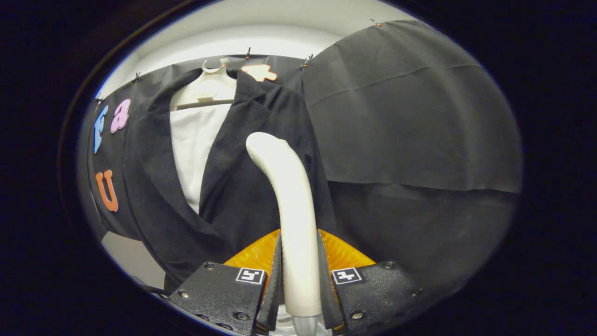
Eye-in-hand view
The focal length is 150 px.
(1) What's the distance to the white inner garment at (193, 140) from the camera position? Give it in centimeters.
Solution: 16.8 cm
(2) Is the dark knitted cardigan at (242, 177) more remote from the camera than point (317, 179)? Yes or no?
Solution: no
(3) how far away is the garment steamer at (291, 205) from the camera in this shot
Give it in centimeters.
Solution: 11.7 cm
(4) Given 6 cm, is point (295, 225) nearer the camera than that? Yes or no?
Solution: no
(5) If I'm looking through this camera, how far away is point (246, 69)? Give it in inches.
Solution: 22.2 in
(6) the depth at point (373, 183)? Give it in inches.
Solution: 16.7 in
